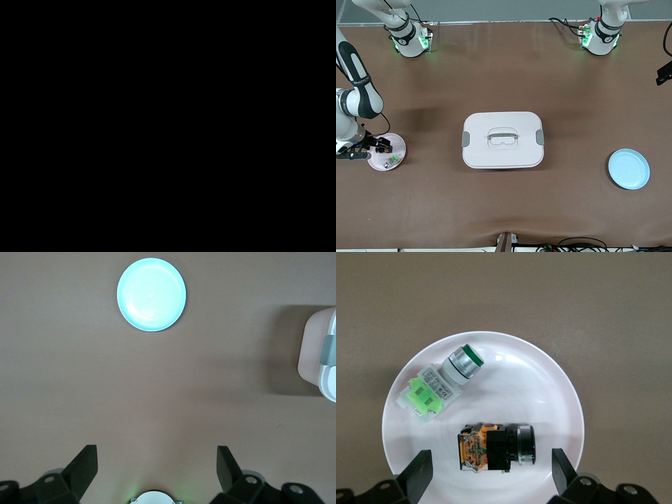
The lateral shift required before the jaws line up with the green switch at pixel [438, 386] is 1.8 inches to the left.
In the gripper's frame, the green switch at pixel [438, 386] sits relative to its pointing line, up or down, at 2.1 inches up.
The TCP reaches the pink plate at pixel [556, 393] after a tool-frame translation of 2.4 inches to the right, 1.6 inches up and 1.3 inches forward.
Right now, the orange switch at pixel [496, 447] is 0.4 inches from the gripper tips.
